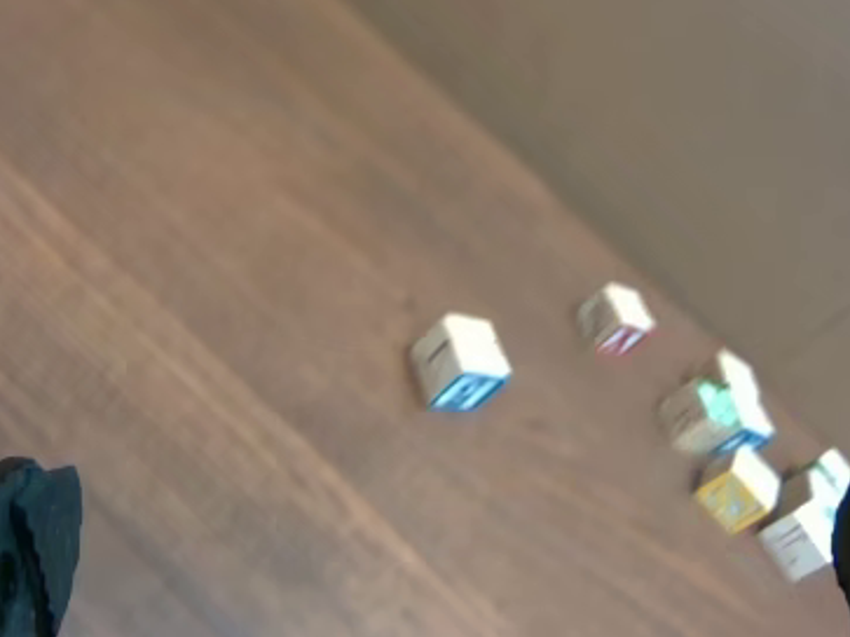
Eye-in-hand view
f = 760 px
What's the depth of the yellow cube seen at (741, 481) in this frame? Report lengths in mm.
The range from the camera to the yellow cube seen at (741, 481) is 420mm.
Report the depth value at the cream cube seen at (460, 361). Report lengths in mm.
Seen from the camera, the cream cube seen at (460, 361) lies at a depth of 333mm.
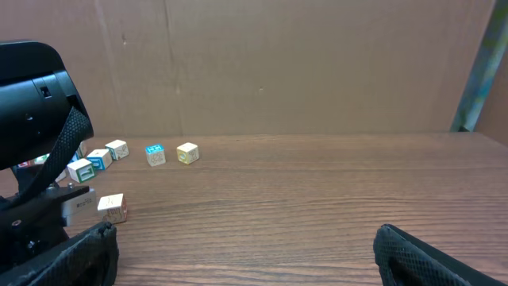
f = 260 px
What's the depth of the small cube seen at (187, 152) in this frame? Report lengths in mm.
The range from the camera to the small cube seen at (187, 152) is 501mm.
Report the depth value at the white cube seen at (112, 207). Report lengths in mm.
Seen from the camera, the white cube seen at (112, 207) lies at a depth of 349mm.
